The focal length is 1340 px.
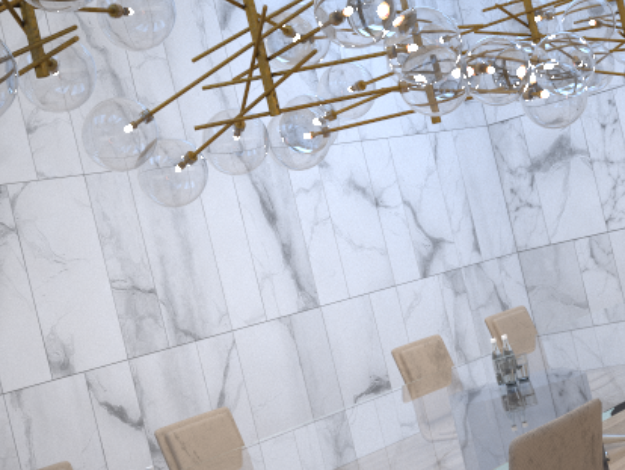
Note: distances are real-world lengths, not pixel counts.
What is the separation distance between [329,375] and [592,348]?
4.04 meters

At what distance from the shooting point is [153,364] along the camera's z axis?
358 inches

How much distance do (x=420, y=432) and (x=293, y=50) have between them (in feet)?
5.56

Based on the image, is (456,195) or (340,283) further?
(456,195)

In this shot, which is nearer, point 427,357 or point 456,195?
point 427,357

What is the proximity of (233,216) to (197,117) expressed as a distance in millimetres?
772

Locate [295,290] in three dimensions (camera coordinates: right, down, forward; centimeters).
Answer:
(-13, 43, 1029)

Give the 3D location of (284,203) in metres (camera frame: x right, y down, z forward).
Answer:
(-0.21, -0.24, 10.39)

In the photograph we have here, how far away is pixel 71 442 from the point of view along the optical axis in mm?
8485

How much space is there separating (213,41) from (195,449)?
4575mm

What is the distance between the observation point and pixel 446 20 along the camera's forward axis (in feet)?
15.7

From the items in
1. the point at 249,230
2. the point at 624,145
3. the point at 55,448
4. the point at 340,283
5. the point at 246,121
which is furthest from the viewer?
the point at 624,145

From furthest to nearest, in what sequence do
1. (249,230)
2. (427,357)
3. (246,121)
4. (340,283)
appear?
(340,283)
(249,230)
(427,357)
(246,121)

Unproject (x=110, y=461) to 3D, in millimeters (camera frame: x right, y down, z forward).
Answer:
(-1278, 1447, 8679)

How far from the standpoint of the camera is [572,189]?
12280mm

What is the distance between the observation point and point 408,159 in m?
11.7

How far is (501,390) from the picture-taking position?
19.0 ft

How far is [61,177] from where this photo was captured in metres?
8.86

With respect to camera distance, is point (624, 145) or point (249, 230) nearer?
point (249, 230)

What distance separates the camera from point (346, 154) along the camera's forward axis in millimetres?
11086

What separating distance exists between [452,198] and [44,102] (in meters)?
7.53

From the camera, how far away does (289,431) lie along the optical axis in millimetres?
6261

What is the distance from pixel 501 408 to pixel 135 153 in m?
1.72
